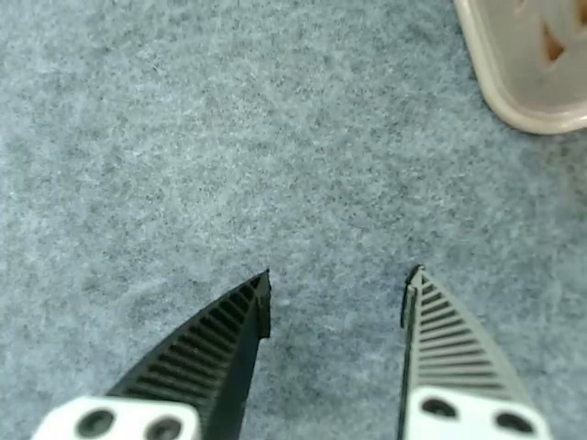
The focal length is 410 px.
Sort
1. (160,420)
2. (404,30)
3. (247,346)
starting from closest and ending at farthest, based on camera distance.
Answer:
1. (160,420)
2. (247,346)
3. (404,30)

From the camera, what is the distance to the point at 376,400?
0.391ft

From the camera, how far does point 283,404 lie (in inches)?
4.87

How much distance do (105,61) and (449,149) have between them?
0.399ft

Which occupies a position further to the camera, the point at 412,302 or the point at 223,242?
the point at 223,242

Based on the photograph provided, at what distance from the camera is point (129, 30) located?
0.489 feet

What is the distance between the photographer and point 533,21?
10.3cm

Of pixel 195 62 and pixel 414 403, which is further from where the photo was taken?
pixel 195 62

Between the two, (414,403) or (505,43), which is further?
(505,43)

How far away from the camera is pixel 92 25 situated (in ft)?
0.50

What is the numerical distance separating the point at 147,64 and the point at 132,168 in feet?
0.12

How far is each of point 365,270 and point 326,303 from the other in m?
0.01

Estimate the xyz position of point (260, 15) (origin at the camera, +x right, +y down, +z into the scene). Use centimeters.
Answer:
(-1.0, -6.8, 14.0)

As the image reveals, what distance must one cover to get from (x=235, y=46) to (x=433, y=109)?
6.9 centimetres

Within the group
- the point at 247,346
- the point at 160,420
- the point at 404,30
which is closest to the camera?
the point at 160,420

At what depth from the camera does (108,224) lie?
14.1 centimetres

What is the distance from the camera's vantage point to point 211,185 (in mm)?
136

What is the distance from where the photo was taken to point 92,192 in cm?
14.4

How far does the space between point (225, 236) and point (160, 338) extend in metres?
0.04

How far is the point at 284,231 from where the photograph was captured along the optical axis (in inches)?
5.12

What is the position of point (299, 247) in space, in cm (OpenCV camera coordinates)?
(0.2, 0.9, 12.8)

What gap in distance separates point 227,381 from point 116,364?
0.07 m

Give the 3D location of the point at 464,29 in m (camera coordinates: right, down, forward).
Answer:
(0.052, -0.057, 0.125)
